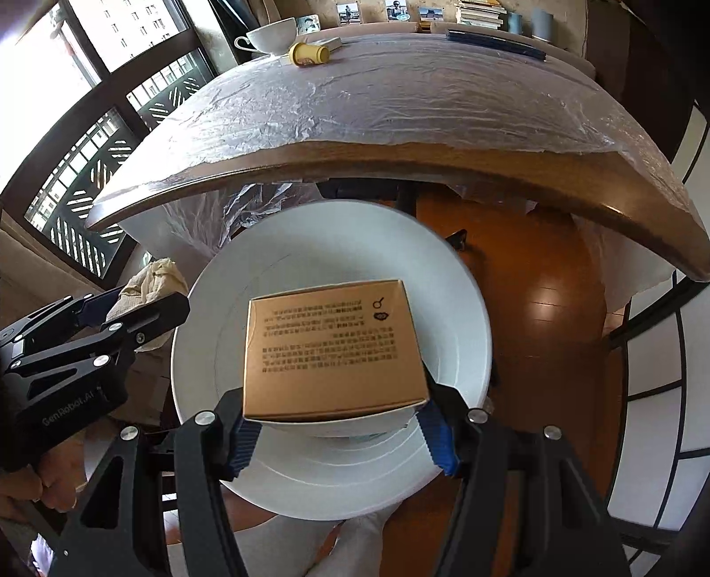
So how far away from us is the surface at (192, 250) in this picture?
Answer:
0.471 metres
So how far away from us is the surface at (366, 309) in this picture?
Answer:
0.094 metres
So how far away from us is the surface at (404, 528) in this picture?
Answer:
0.630 metres
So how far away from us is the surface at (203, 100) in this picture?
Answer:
0.286 metres
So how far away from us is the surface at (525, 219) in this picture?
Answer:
0.957 metres
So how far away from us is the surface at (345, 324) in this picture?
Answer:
0.091 metres
